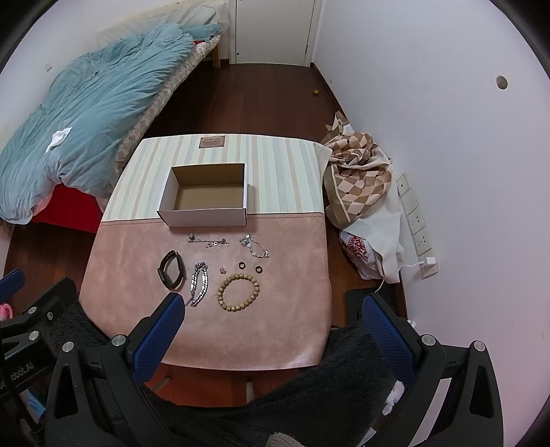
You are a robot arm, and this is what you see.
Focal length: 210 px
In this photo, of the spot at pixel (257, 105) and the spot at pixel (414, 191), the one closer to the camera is the spot at pixel (414, 191).
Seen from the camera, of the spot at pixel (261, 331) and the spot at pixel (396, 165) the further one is the spot at pixel (396, 165).
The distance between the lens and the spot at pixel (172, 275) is 15.5 inches.
